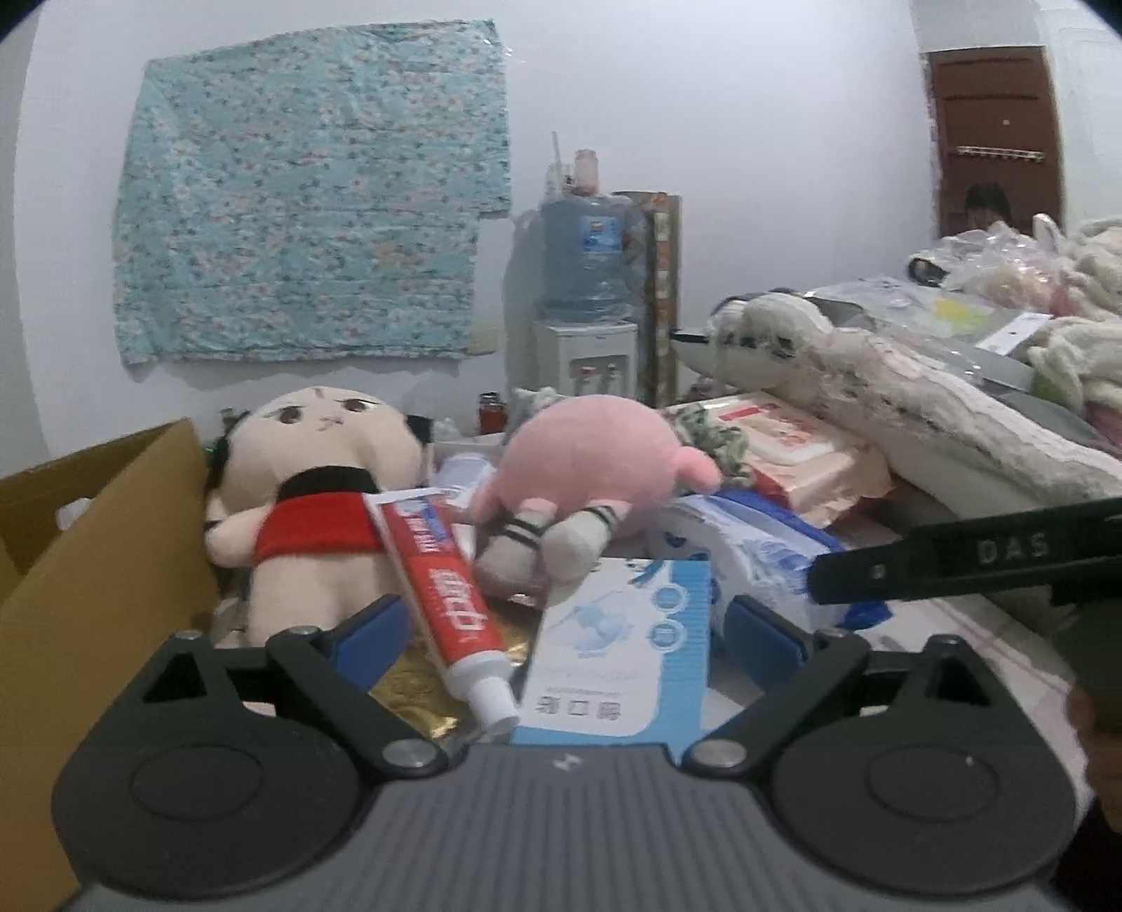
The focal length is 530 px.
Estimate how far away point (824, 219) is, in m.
1.786
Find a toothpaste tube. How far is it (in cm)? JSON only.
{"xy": [465, 641], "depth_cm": 18.6}
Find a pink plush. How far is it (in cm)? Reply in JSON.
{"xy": [586, 470], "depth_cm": 22.8}
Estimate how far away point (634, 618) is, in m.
0.206
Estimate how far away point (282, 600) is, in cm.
21.6
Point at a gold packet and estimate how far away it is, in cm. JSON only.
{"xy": [414, 692], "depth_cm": 18.8}
